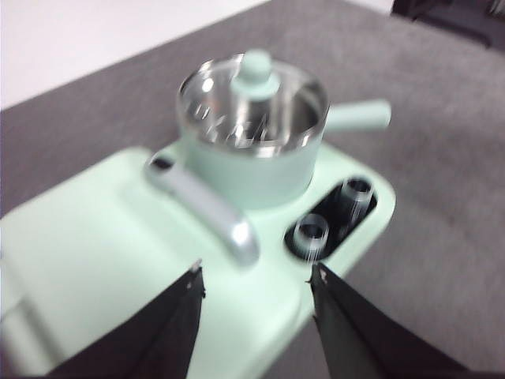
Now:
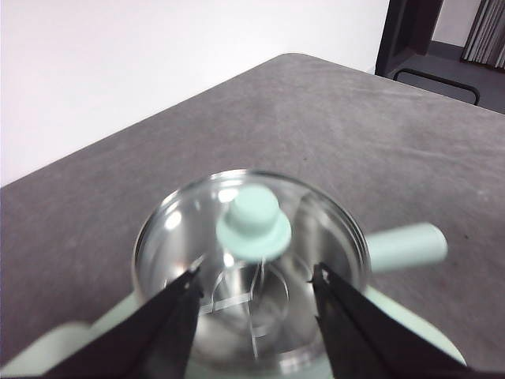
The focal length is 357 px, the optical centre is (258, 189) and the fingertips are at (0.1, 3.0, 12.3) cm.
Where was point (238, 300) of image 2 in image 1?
[244, 140]
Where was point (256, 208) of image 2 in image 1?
[257, 65]
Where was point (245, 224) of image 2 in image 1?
[249, 74]
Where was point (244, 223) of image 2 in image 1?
[248, 74]
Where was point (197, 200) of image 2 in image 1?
[223, 74]
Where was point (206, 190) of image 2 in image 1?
[229, 67]
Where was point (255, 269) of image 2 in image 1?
[255, 130]
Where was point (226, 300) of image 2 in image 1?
[236, 140]
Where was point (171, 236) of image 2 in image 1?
[206, 97]
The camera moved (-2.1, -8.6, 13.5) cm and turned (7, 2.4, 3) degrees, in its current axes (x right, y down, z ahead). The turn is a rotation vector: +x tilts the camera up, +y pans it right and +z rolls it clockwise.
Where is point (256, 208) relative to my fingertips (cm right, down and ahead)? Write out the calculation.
In image 1: (257, 65)
Lens distortion: small
Corrected for the turn = (257, 65) rotated by (-7, -2.4, -3) degrees = (237, 113)
Parallax in y = 113 - 208 = -95 px
Pixels from centre = 113 - 189 = -76 px
Depth = (focal length * move down - pixels from centre * move ahead) / parallax = (357 * (-8.6) - (-76) * 13.5) / (-95) = (-3070.2 - (-1026)) / (-95) = -2044.2 / (-95) = 21.5 cm
Right of the camera = (x - centre x) * depth / focal length = (256 - 258) * 21.5 / 357 = -0.1 cm
Down from the camera = (y - centre y) * depth / focal length = (208 - 189) * 21.5 / 357 = 1.1 cm
Offset = (right, down, depth) - fingertips = (-0.1, 1.1, 21.5) - (0.1, 3.0, 12.3) = (-0.2, -1.9, 9.2) cm
Between the fingers? no
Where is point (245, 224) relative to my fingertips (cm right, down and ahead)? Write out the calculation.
In image 1: (249, 74)
Lens distortion: small
Corrected for the turn = (249, 74) rotated by (-7, -2.4, -3) degrees = (230, 121)
Parallax in y = 121 - 224 = -103 px
Pixels from centre = 121 - 189 = -68 px
Depth = (focal length * move down - pixels from centre * move ahead) / parallax = (357 * (-8.6) - (-68) * 13.5) / (-103) = (-3070.2 - (-918)) / (-103) = -2152.2 / (-103) = 20.9 cm
Right of the camera = (x - centre x) * depth / focal length = (245 - 258) * 20.9 / 357 = -0.8 cm
Down from the camera = (y - centre y) * depth / focal length = (224 - 189) * 20.9 / 357 = 2.0 cm
Offset = (right, down, depth) - fingertips = (-0.8, 2.0, 20.9) - (0.1, 3.0, 12.3) = (-0.9, -1.0, 8.6) cm
Between the fingers? no
